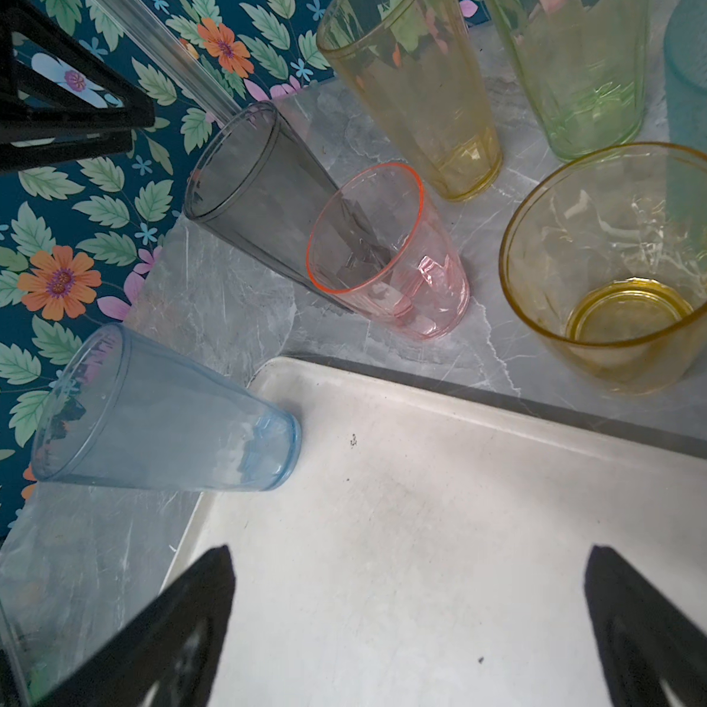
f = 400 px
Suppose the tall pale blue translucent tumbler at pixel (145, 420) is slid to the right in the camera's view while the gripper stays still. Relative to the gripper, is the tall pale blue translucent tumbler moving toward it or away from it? toward it
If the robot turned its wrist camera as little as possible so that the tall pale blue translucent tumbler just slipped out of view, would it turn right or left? right
